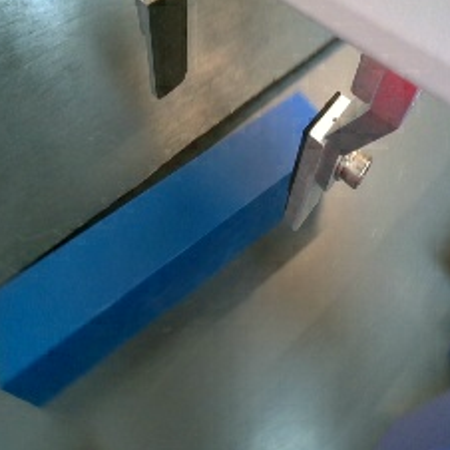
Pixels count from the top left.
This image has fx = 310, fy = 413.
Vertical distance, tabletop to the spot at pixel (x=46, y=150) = 3.8 cm
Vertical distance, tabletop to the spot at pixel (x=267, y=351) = 0.0 cm
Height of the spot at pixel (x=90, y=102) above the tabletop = 4.4 cm
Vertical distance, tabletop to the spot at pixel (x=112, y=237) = 3.6 cm
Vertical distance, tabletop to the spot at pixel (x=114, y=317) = 2.7 cm
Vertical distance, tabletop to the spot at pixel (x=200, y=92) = 2.4 cm
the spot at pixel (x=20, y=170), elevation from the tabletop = 3.7 cm
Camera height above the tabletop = 17.5 cm
